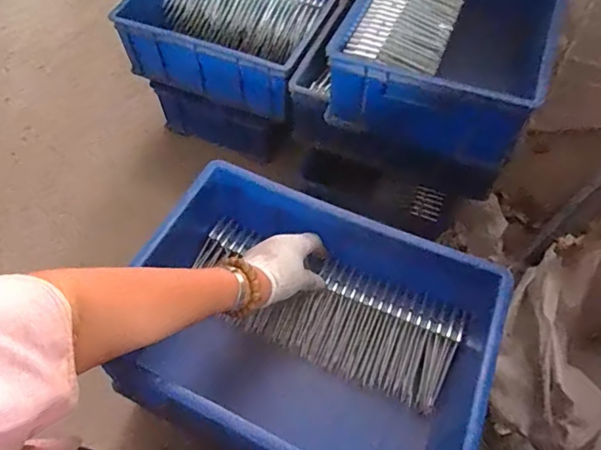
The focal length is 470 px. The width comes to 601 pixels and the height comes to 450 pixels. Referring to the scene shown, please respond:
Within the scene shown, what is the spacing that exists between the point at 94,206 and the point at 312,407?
0.769 metres

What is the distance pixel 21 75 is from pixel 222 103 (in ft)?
2.145

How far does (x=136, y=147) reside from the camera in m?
1.164

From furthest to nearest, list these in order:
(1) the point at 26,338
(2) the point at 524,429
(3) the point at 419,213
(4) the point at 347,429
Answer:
(3) the point at 419,213 > (2) the point at 524,429 > (4) the point at 347,429 > (1) the point at 26,338

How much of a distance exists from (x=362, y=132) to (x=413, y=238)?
0.266m

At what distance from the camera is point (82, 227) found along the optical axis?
1088 mm

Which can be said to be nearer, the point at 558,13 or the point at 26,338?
the point at 26,338

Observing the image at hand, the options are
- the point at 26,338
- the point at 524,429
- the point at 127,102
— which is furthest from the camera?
the point at 127,102

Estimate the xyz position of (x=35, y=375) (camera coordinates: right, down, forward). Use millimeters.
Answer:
(-155, 88, 266)

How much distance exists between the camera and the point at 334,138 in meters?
0.870

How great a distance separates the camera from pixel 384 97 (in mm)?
699

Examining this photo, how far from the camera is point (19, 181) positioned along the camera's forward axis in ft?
3.645

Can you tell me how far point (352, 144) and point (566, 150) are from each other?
579 mm

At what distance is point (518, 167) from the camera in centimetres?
119.0

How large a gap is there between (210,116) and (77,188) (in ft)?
1.217

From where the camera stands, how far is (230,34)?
3.580 feet

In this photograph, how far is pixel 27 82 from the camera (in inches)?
49.06

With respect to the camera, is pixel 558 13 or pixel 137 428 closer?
pixel 558 13

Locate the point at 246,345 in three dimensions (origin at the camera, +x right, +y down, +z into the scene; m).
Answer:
(-0.073, 0.160, 0.624)

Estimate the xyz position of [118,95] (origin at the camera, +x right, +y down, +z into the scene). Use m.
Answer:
(-0.491, -0.350, 1.254)

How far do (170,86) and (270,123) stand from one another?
0.796 feet

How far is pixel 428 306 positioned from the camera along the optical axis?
2.027ft

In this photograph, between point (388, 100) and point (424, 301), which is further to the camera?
point (388, 100)
